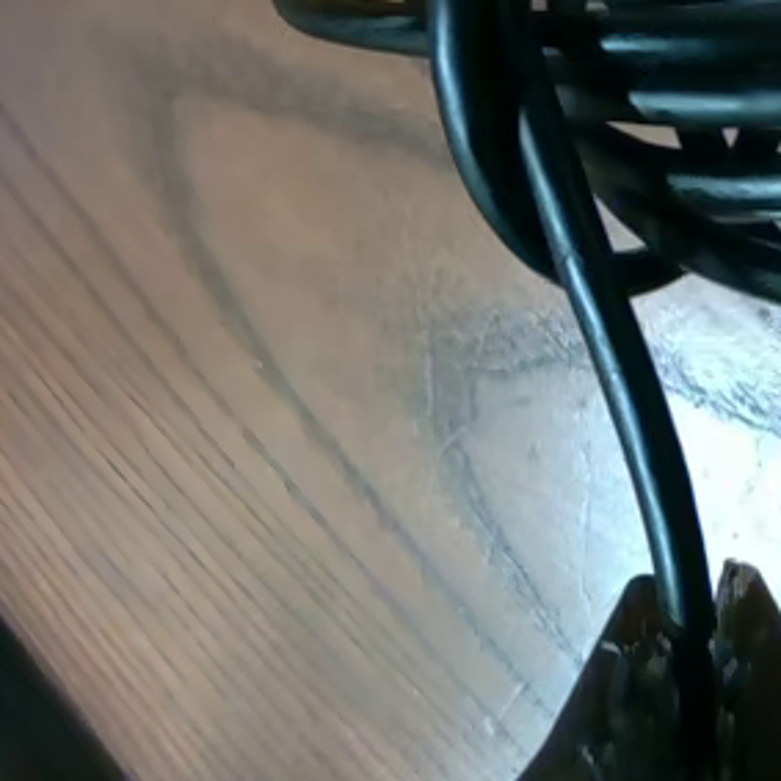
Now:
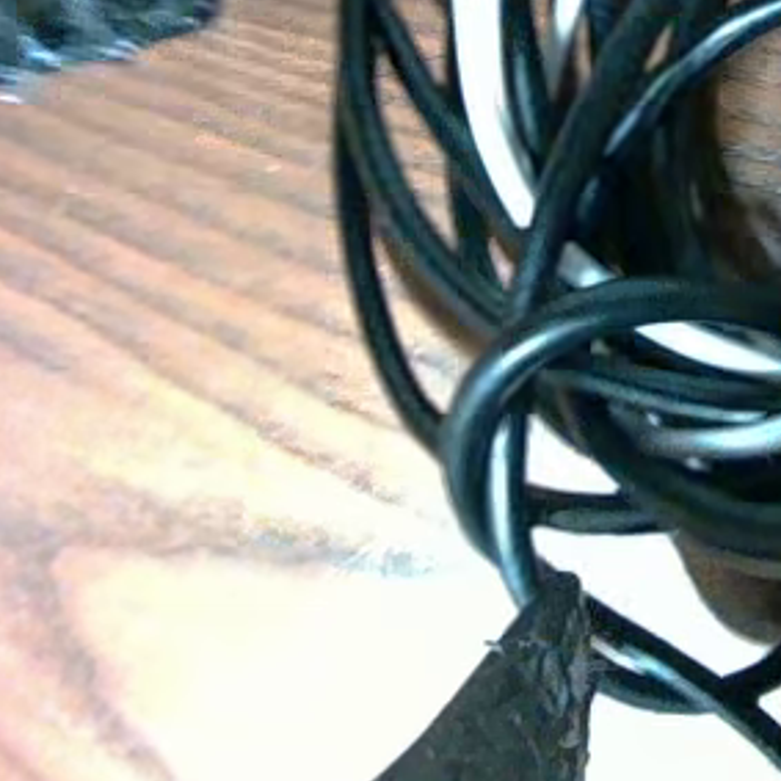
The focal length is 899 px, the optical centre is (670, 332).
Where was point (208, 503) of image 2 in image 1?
[311, 74]
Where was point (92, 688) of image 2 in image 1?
[183, 211]
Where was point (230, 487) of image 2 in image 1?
[331, 63]
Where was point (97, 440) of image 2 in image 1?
[232, 0]
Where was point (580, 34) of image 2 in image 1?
out of view
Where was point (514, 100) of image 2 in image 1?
out of view
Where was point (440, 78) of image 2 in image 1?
out of view
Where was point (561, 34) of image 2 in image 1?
out of view
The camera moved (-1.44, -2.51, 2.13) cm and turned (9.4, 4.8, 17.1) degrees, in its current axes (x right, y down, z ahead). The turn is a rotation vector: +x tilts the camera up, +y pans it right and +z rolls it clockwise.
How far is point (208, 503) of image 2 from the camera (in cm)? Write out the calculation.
Match in image 1: (311, 74)
Lens distortion: small
With the camera's turn undone = (311, 74) rotated by (-9.4, -4.8, -17.1) degrees = (191, 347)
Parallax in y = 347 - 503 = -156 px
Pixels from centre = 347 - 332 = 15 px
Depth = (focal length * move down - pixels from centre * move ahead) / parallax = (899 * (-2.51) - 15 * 2.13) / (-156) = (-2256.49 - 31.95) / (-156) = -2288.44 / (-156) = 14.7 cm
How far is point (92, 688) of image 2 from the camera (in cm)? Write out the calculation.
Match in image 1: (183, 211)
Lens distortion: too large to triangulate
Depth: about 15.8 cm
